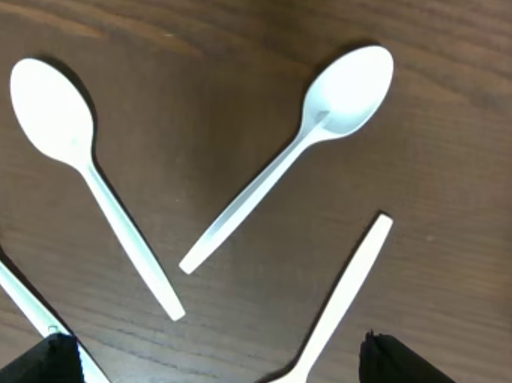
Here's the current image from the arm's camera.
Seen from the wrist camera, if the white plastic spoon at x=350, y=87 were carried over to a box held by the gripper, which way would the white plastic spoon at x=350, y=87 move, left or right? Left
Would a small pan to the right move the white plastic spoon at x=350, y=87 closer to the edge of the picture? No
